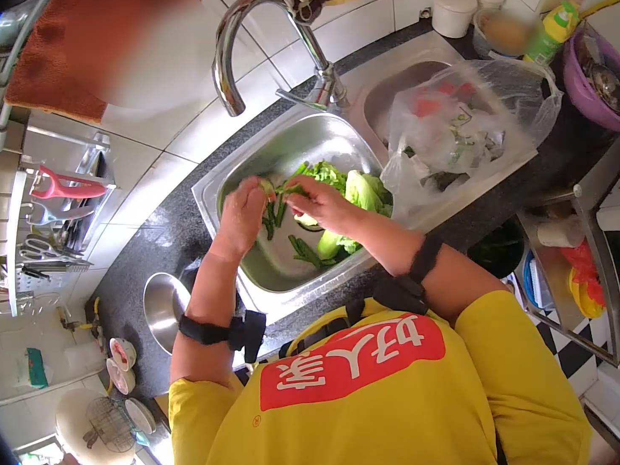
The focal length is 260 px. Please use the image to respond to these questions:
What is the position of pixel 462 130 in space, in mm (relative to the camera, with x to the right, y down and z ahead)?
(290, -199, 412)

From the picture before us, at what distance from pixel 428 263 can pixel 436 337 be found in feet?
0.355

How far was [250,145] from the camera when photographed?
584 mm

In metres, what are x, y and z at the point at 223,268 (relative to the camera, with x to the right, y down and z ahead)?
(-0.101, 0.042, 0.292)

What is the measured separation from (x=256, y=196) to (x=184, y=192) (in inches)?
17.31

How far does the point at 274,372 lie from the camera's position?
25.3 centimetres

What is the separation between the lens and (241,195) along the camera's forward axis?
30.7 centimetres

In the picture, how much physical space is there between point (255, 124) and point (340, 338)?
1.692ft

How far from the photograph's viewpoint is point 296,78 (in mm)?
526

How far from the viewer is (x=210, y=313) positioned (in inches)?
11.21

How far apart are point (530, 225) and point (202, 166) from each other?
1.077 meters

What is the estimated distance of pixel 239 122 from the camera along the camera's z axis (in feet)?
1.924

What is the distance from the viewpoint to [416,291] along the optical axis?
0.975 feet

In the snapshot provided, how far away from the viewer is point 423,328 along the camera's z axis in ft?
0.740

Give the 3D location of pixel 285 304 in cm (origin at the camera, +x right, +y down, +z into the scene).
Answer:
(-5.4, 15.4, 54.8)

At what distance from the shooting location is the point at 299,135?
2.071 ft
